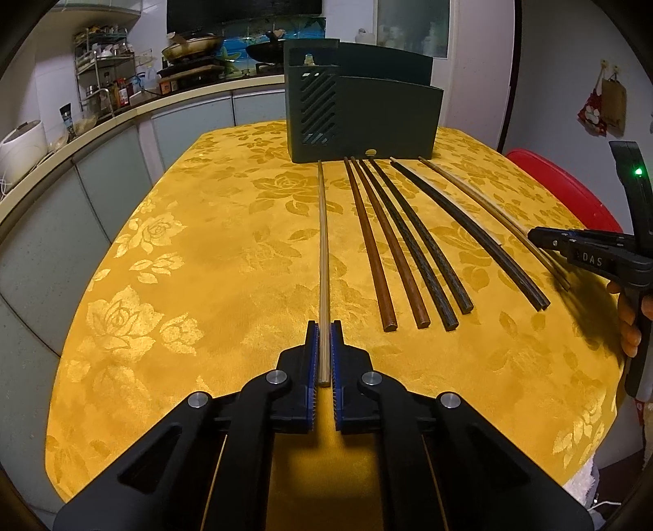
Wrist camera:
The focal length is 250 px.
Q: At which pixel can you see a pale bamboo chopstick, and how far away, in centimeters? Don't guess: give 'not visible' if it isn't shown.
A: column 323, row 245, 18.2 cm
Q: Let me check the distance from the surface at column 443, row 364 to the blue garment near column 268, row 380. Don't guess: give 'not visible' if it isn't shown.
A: not visible
